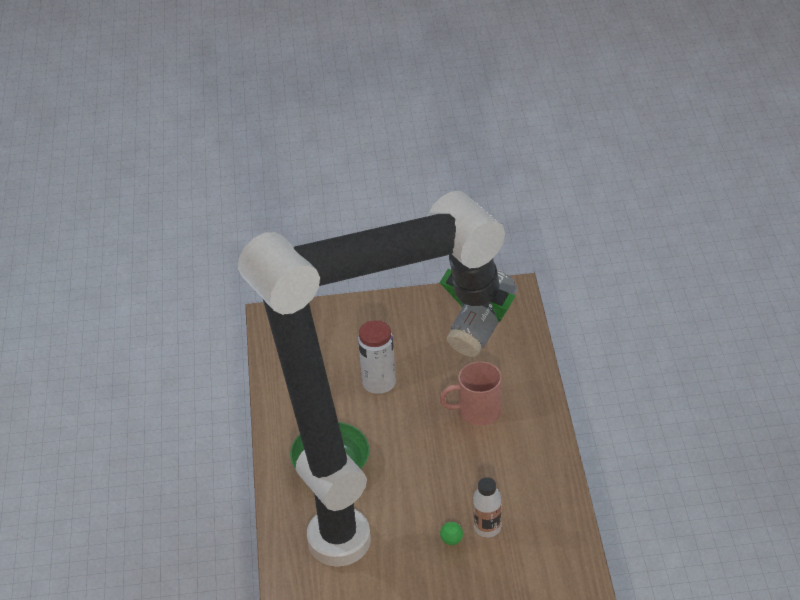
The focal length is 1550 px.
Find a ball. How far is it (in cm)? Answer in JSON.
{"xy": [451, 533], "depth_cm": 263.3}
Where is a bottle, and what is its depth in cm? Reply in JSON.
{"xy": [487, 508], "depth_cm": 261.2}
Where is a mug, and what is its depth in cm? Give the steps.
Pixel: (477, 393)
Edge pixels: (462, 417), (495, 366)
Apparent span = sqrt((495 - 462)**2 + (417 - 366)**2) = 61 px
True span ~ 11.2 cm
Distance = focal length * true span / apparent span = 1550 * 11.2 / 61 = 284.6 cm
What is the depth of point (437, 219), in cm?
228.5
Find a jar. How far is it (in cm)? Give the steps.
Pixel: (377, 357)
Edge pixels: (360, 358), (393, 355)
Apparent span = sqrt((393 - 360)**2 + (358 - 355)**2) = 33 px
True span ~ 6.1 cm
Distance = focal length * true span / apparent span = 1550 * 6.1 / 33 = 286.5 cm
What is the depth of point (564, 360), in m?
3.925
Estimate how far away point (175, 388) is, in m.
3.920
